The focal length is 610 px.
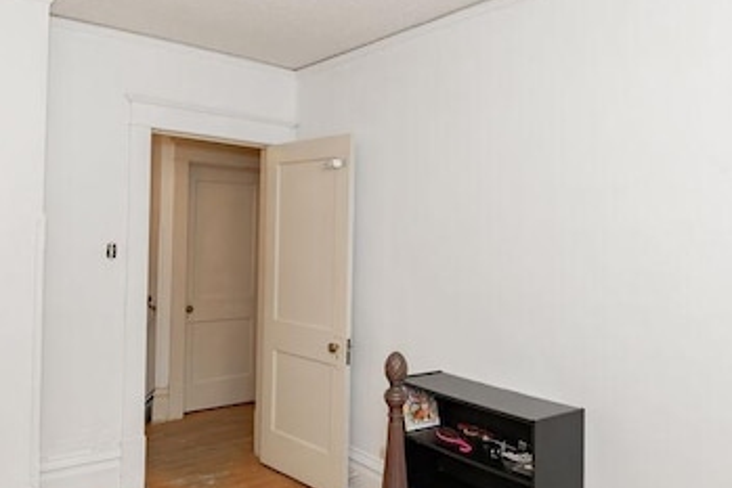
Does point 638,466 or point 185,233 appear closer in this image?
point 638,466

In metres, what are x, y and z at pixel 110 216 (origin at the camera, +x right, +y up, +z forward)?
(-1.46, 0.15, 3.48)

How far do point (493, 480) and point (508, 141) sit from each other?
4.97 ft

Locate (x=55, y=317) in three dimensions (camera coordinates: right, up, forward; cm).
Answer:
(-169, -40, 327)

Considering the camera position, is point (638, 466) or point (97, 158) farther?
point (97, 158)

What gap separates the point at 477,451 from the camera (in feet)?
8.74

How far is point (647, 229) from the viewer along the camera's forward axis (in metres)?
2.34

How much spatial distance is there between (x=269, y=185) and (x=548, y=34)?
2.05 meters

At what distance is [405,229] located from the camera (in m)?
3.40

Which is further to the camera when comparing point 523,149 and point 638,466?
point 523,149

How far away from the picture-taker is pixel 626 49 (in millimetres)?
2444

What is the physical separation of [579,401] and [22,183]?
2.75 metres

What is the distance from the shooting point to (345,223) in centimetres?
354

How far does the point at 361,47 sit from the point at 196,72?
1.03m

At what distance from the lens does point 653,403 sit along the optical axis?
2271 millimetres

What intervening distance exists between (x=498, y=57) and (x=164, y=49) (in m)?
1.98

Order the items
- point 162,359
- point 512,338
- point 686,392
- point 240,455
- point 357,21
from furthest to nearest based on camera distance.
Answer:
point 162,359 > point 240,455 > point 357,21 > point 512,338 > point 686,392

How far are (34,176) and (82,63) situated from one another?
78cm

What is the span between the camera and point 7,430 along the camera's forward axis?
2858 mm

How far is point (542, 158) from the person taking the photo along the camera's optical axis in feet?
8.94

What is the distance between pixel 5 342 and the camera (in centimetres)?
287

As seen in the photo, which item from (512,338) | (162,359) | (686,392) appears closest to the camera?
(686,392)

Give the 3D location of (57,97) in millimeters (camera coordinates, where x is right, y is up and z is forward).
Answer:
(-1663, 783, 3322)
